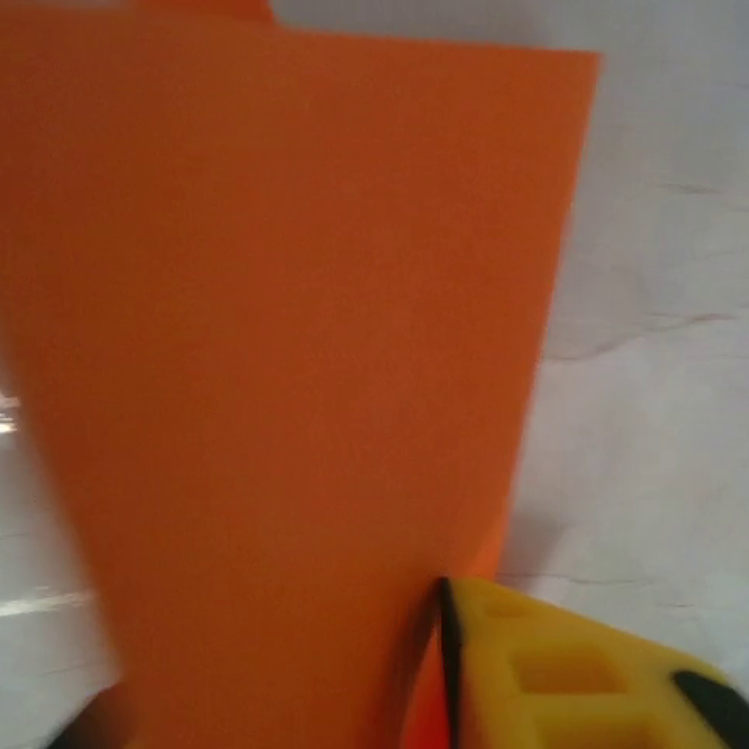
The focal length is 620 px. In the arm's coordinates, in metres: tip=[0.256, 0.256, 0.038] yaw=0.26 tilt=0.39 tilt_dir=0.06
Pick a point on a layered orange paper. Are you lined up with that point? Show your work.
Layered orange paper: pixel (259, 248)
Spot straight below the gripper: (358, 499)
Gap right in the picture ≈ -0.012 m
Gap up in the picture ≈ 0.050 m
Picture right, in the arm's axes = (cos(yaw), sin(yaw)) = (cos(0.26), sin(0.26)) = (0.966, 0.257)
Picture up, in the arm's axes = (-sin(yaw), cos(yaw)) = (-0.257, 0.966)
Move = gap right × picture right + gap up × picture up = -0.012 × (0.966, 0.257) + 0.050 × (-0.257, 0.966) = (-0.024, 0.045) m
New position = tip + move = (0.256, 0.256) + (-0.024, 0.045) = (0.232, 0.301) m
Length of the move = √((-0.024)² + 0.045²) = 0.051 m
Lined up (within 0.02 m)? 0.051 ≥ 0.02, so no
